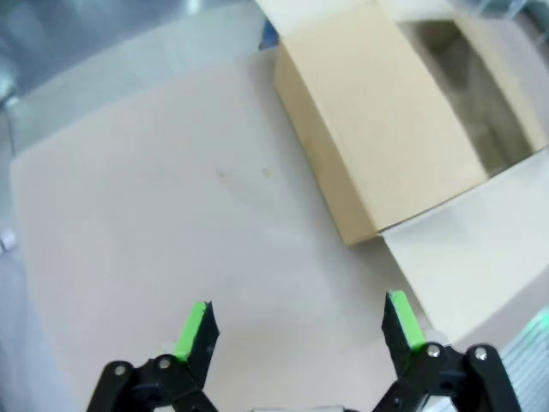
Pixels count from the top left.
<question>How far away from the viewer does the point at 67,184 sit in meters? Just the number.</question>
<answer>0.37</answer>
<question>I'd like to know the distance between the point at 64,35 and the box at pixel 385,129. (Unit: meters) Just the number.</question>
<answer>1.90</answer>
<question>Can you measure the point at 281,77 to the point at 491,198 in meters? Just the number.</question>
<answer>0.30</answer>
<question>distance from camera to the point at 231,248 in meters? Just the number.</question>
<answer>0.37</answer>
